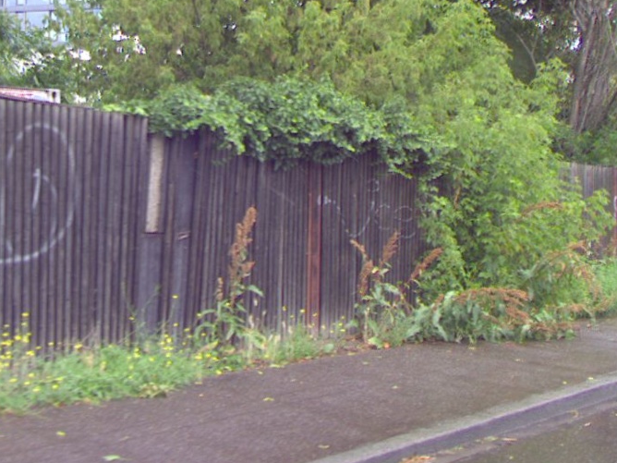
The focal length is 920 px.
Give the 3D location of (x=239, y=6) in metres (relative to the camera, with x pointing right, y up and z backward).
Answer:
(-0.91, 2.90, -12.34)

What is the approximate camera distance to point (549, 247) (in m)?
11.4

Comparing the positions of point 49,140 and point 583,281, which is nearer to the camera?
point 49,140

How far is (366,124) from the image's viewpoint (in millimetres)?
8941

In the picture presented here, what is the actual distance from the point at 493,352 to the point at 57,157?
15.8 ft

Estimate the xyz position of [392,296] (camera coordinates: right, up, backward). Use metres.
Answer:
(0.87, -0.68, -10.54)

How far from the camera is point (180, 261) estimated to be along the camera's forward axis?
7.75 metres

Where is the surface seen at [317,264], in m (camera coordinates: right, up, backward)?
(0.07, -0.32, -9.41)

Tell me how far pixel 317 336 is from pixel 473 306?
162 cm

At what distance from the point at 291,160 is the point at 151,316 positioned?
7.10 feet

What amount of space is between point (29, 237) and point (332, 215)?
3865 millimetres

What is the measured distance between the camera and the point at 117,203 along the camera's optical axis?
707 cm

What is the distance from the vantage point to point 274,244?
8780mm

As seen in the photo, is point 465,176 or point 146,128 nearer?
point 146,128

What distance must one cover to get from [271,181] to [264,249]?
62cm

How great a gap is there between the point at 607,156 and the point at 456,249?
678 centimetres

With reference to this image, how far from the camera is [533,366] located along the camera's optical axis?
10669 millimetres

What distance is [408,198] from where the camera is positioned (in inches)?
425

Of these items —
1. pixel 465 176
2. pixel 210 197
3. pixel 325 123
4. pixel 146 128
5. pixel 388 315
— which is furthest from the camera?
pixel 465 176

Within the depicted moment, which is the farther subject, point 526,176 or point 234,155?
point 526,176

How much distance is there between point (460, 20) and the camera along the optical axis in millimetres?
12645

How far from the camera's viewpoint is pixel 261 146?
8082 mm

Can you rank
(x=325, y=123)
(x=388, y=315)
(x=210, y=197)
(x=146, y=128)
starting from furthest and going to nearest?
(x=388, y=315)
(x=325, y=123)
(x=210, y=197)
(x=146, y=128)
